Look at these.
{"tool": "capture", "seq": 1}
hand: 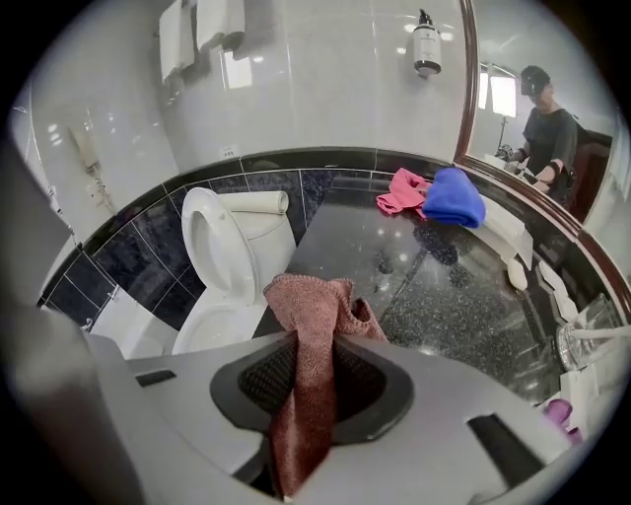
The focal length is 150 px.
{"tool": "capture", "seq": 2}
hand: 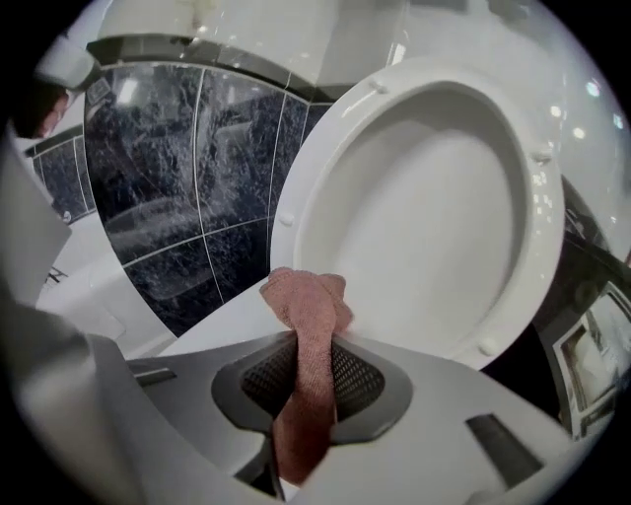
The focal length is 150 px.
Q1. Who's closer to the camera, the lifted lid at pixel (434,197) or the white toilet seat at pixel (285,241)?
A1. lifted lid

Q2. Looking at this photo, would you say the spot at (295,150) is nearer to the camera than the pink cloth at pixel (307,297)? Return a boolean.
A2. False

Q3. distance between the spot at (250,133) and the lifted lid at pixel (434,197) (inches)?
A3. 16.9

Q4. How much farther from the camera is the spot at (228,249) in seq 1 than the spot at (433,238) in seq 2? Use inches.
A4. 10.7

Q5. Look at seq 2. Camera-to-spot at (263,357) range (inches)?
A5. 2.6

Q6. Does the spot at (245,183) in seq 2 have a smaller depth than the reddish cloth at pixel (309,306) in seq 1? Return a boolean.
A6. False

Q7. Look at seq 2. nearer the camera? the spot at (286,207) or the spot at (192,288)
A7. spot at (286,207)

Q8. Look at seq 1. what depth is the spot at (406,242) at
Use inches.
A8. 8.0

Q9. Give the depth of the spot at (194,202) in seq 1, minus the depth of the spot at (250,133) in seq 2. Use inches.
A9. 2.9

